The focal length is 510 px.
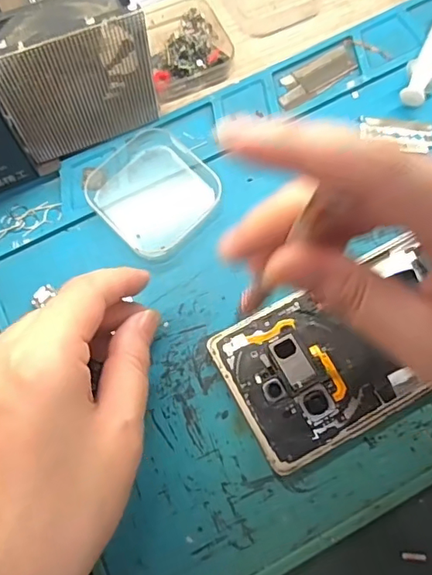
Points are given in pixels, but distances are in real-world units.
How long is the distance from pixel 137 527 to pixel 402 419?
0.455 feet

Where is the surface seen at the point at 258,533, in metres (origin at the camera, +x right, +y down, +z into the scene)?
(0.019, 0.115, 0.245)

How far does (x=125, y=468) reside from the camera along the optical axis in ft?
0.632

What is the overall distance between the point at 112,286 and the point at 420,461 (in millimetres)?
169

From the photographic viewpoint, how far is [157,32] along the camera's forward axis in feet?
1.124

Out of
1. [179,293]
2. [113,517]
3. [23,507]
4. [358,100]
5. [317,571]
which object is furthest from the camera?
[358,100]

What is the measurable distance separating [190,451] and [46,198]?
16.8 cm

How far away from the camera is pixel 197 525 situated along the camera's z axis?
0.810 ft

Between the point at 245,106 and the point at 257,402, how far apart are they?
0.591ft

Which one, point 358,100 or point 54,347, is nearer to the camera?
point 54,347

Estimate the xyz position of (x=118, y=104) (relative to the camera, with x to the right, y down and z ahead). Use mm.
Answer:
(-56, -105, 291)

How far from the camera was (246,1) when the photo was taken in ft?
1.143

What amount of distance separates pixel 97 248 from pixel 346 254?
16.6 centimetres

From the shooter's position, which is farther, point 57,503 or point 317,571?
point 317,571

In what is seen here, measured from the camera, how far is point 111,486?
0.609ft

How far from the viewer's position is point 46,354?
17.8 centimetres

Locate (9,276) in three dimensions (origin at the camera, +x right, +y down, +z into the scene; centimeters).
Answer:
(-11.7, -0.6, 28.7)

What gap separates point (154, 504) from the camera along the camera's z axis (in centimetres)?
25.0

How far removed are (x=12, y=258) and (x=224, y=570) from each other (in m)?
0.196

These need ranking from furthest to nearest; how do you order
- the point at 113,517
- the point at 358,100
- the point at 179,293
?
the point at 358,100, the point at 179,293, the point at 113,517

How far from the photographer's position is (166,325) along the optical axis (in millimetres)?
278

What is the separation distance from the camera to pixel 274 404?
256 millimetres

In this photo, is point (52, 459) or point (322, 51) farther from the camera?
point (322, 51)
